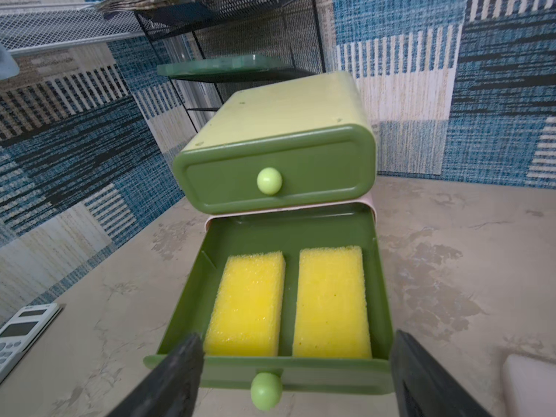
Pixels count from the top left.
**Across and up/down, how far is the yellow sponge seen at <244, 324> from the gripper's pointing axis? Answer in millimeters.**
It's 54 millimeters left and 115 millimeters down in the gripper's frame.

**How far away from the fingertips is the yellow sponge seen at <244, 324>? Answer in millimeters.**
Something like 167 millimeters.

